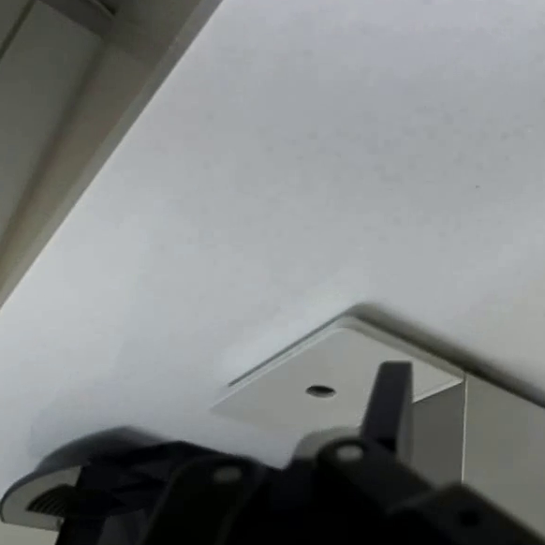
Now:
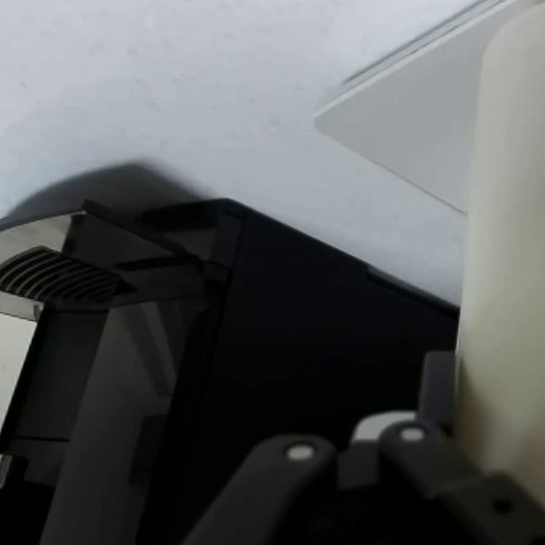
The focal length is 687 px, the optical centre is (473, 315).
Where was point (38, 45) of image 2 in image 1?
[65, 381]
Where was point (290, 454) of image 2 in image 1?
on the gripper
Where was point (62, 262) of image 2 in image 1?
[75, 492]
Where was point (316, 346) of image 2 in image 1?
hidden
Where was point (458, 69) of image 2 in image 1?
[272, 384]
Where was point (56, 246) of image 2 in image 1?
[72, 483]
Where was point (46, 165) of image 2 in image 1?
[67, 432]
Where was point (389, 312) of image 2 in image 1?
hidden
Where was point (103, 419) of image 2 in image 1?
out of view
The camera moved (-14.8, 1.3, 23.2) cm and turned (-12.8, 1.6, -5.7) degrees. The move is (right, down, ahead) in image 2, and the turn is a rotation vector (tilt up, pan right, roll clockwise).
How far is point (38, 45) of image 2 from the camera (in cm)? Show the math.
Match in image 1: (65, 381)
Lens distortion: small
Without the rotation = (65, 381) rotated by (12.8, -1.6, 5.7) degrees = (37, 184)
Parallax in y = 184 - 45 = 139 px
Pixels from centre = 184 - 315 = -131 px
Depth = (focal length * move down - pixels from centre * move ahead) / parallax = (687 * 1.3 - (-131) * 23.2) / 139 = (893.1 - (-3039.2)) / 139 = 3932.3 / 139 = 28.3 cm
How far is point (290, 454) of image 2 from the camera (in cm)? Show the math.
Match in image 1: it moves with the camera, so can't triangulate
Depth ≈ 11.2 cm
